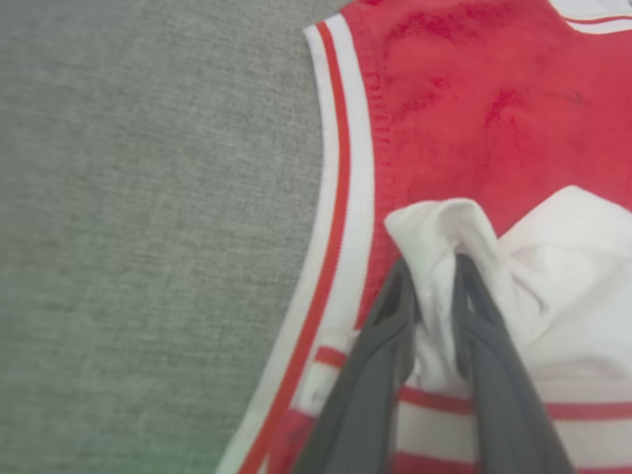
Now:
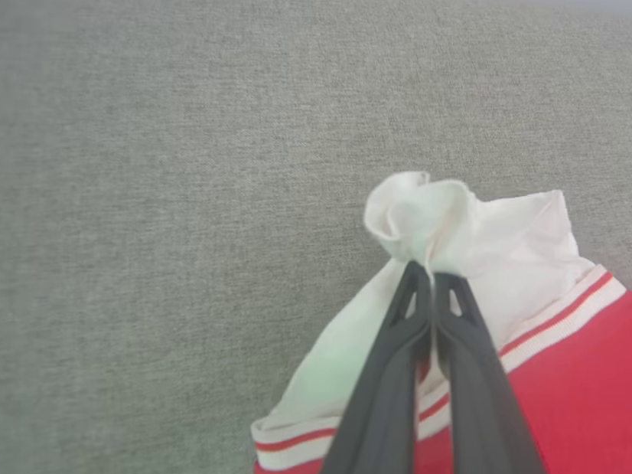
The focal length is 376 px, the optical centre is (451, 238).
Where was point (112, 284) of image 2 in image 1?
out of view
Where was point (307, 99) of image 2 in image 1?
out of view
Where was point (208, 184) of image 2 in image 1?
out of view
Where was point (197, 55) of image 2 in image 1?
out of view
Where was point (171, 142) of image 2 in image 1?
out of view
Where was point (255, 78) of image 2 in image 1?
out of view
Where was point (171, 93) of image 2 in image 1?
out of view
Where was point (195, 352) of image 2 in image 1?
[303, 15]
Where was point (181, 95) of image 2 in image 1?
out of view
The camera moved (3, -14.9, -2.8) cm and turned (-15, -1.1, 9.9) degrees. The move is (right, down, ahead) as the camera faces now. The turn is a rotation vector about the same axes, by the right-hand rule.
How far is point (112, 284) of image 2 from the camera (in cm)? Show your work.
In image 1: out of view, so can't triangulate
Depth ≈ 14.1 cm
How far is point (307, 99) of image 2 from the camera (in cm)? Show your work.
In image 1: out of view, so can't triangulate
Depth ≈ 18.6 cm
